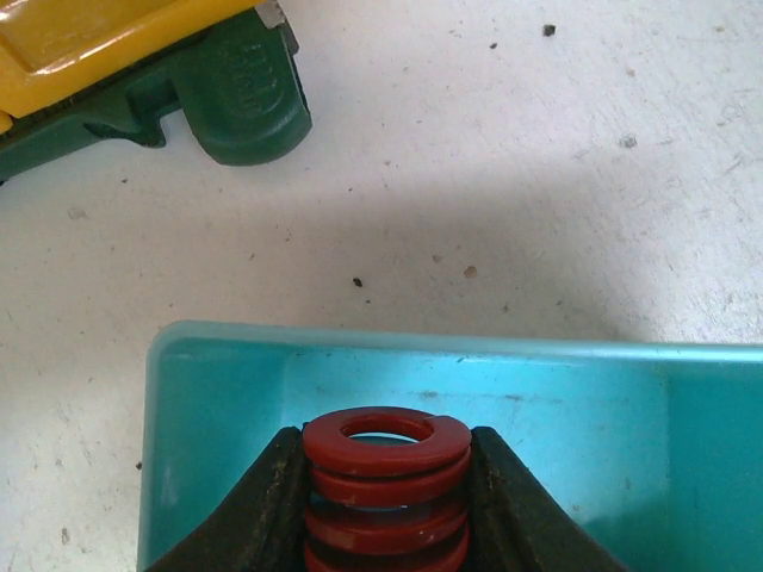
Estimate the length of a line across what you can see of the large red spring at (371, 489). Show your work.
Real span ≈ 2.6 cm
Edges: (314, 489), (461, 489)
Apparent span = 461 − 314 = 147 px
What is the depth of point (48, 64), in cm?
13.5
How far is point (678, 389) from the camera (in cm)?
14.6
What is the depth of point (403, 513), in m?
0.076
